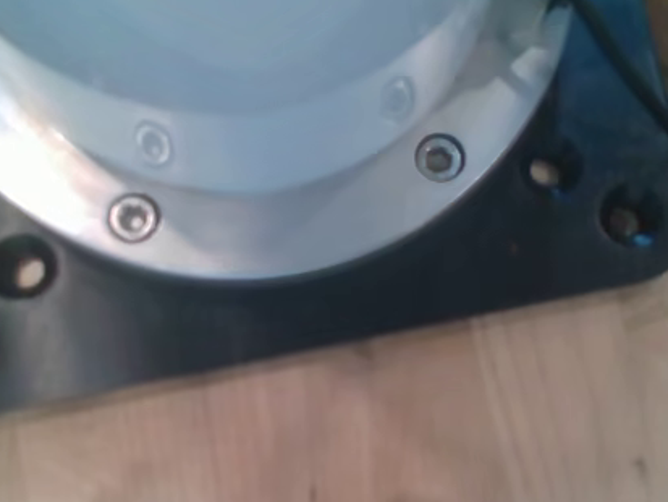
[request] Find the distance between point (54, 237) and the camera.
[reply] 0.171 metres.
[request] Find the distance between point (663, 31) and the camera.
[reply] 1.079 metres.
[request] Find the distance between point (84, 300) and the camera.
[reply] 0.177 metres.
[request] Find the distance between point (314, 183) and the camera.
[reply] 0.137 metres.
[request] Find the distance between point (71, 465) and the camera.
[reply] 0.176 metres.
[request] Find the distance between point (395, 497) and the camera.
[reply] 0.176 metres.
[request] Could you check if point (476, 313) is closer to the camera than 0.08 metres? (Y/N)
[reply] N.
